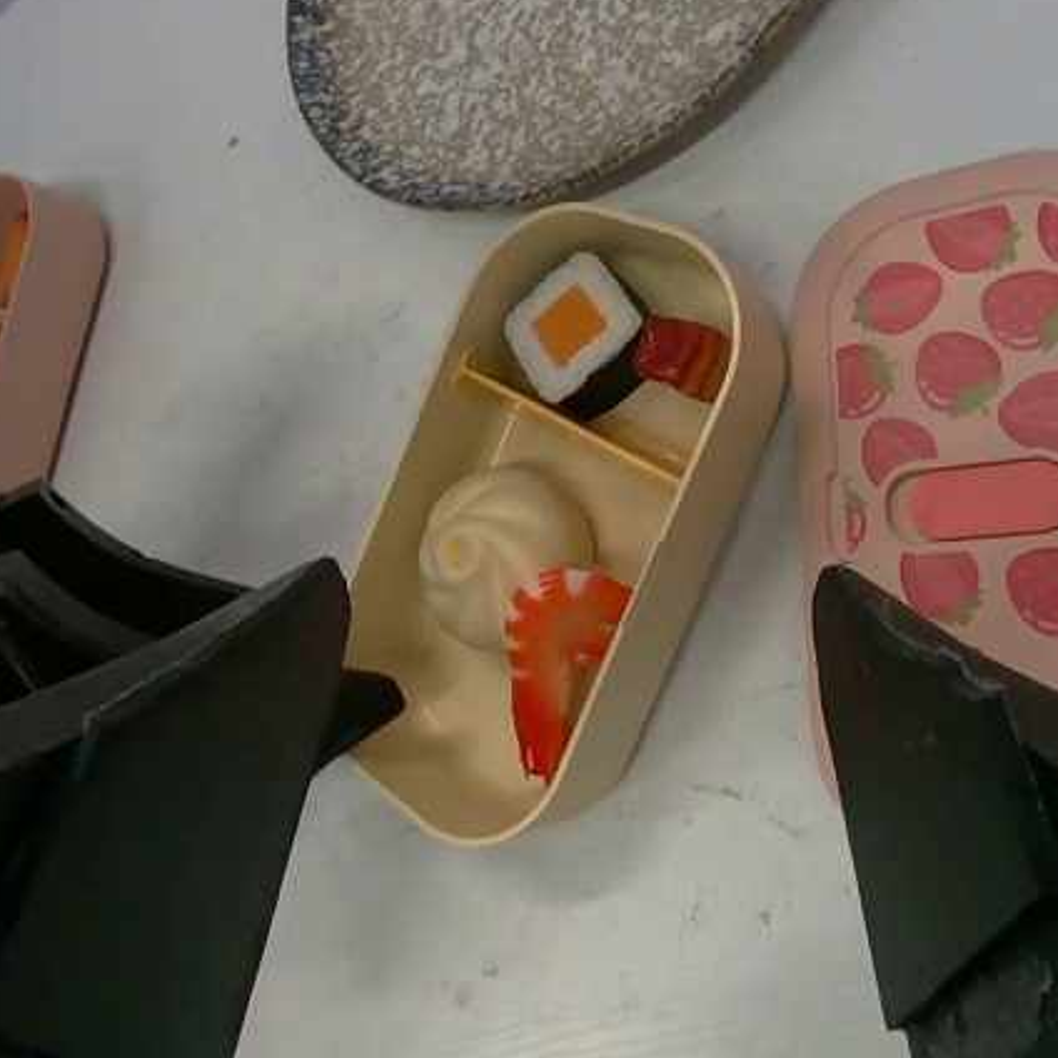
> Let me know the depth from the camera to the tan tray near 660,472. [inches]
That's 11.4 inches.
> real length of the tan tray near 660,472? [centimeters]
I'd guess 19.3 centimeters.
